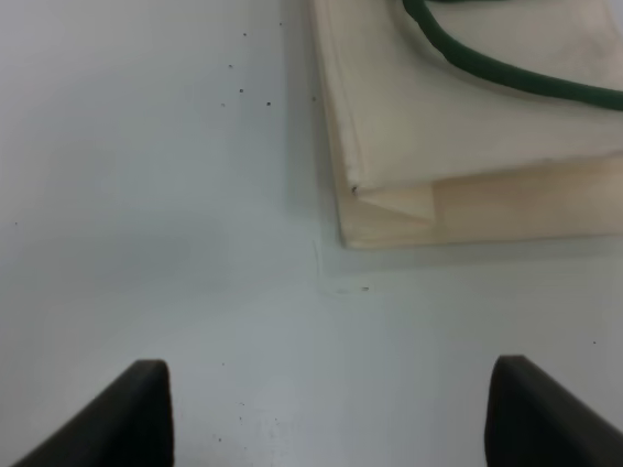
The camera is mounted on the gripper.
Operator: How far is the white linen bag near column 482, row 119 from me, looking through this camera?
Robot: Depth: 419 mm.
Operator: I need to know which of the point at column 405, row 224 and the point at column 199, row 79 is farther from the camera.
Robot: The point at column 199, row 79.
Operator: please estimate depth for the point at column 471, row 144
Robot: Depth: 402 mm.
Operator: Estimate the distance between the camera and the point at column 571, row 206.
Robot: 439 mm.
Operator: the depth at the point at column 254, row 371?
Robot: I'd estimate 380 mm.
Operator: Please verify whether the lens is less than 600 mm from the point at column 142, row 327. Reply YES or NO.
Robot: YES
